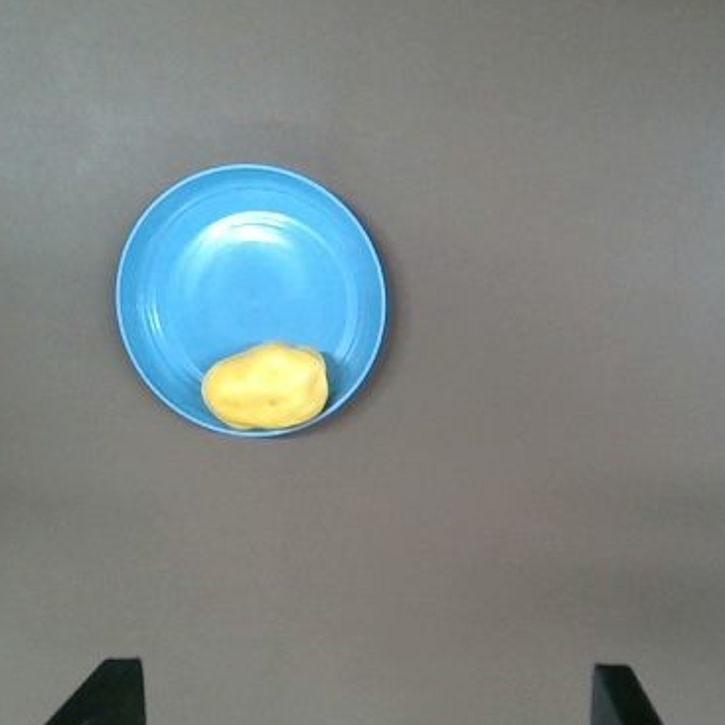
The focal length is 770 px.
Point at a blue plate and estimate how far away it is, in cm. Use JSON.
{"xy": [247, 255], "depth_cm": 57.7}
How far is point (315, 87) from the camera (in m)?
0.561
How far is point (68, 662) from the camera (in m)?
0.627
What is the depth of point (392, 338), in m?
0.588
